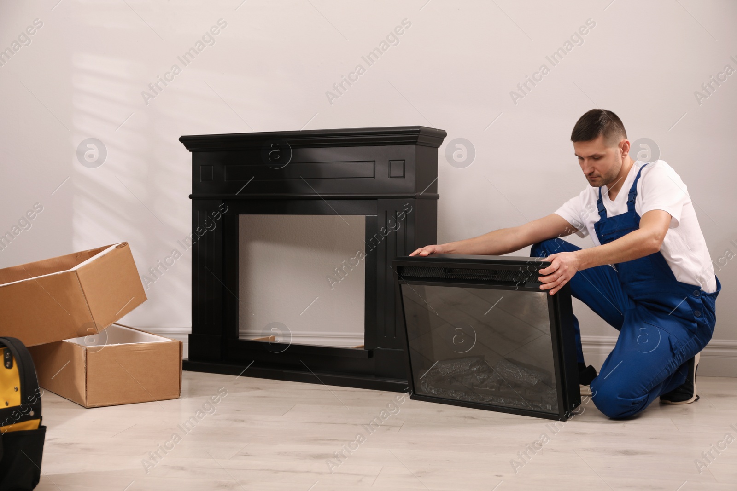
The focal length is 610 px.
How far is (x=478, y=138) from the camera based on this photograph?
2660 mm

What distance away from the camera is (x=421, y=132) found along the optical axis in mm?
2211

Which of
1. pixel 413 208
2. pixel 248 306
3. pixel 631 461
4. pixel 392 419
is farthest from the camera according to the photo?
pixel 248 306

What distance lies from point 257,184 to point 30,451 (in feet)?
4.67

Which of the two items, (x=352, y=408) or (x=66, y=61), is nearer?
(x=352, y=408)

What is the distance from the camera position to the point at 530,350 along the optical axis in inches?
73.4

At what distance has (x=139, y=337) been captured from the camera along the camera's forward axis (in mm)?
2344

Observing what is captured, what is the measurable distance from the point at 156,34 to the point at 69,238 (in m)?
1.08

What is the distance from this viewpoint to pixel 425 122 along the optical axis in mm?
2699

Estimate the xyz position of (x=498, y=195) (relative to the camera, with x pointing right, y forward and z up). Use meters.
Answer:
(0.57, 2.65, 0.22)

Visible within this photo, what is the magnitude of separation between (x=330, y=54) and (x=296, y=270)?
3.29 ft

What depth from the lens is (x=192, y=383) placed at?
2381mm

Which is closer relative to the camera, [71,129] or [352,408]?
[352,408]

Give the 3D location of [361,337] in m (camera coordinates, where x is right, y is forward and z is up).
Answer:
(-0.03, 2.80, -0.42)

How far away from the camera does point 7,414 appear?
126 centimetres

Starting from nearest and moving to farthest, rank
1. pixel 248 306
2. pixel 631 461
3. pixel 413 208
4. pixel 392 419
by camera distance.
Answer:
pixel 631 461
pixel 392 419
pixel 413 208
pixel 248 306

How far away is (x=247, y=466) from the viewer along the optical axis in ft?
4.83

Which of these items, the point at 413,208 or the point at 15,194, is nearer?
the point at 413,208

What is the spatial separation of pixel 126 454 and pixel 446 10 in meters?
2.16

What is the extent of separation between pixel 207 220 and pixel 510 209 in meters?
1.31

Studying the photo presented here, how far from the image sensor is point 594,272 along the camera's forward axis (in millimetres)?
2180

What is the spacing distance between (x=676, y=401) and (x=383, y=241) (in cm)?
115

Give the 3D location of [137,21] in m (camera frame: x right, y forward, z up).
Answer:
(-1.11, 2.92, 1.07)
